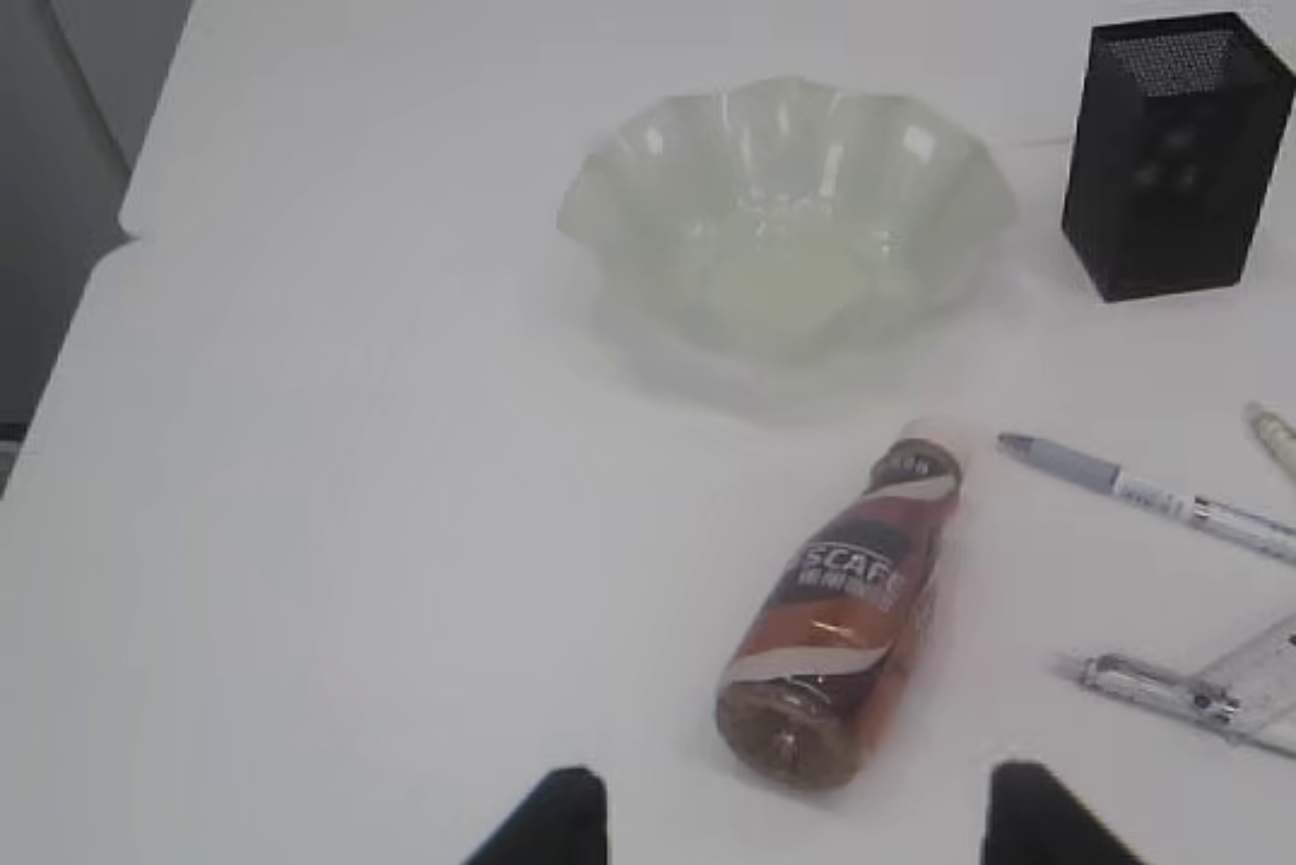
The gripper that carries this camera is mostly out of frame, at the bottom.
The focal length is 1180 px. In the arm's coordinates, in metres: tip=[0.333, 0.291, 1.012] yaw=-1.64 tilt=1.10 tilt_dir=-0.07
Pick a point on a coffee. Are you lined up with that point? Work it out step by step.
Coffee: at (841, 644)
Where the gripper would land, going straight down: below the image
Gap right in the image ≈ 0.021 m
Gap up in the image ≈ 0.180 m
Image right, in the arm's axes = (cos(yaw), sin(yaw)) = (cos(-1.64), sin(-1.64)) = (-0.069, -0.998)
Image up, in the arm's axes = (-sin(yaw), cos(yaw)) = (0.998, -0.069)
Move = gap right · image right + gap up · image up = 0.021 · (-0.069, -0.998) + 0.180 · (0.998, -0.069) = (0.178, -0.033) m
New position = tip + move = (0.333, 0.291) + (0.178, -0.033) = (0.511, 0.258) m
Distance to move = √(0.178² + (-0.033)²) = 0.181 m
Lined up (within 0.02 m)? 0.181 ≥ 0.02, so no
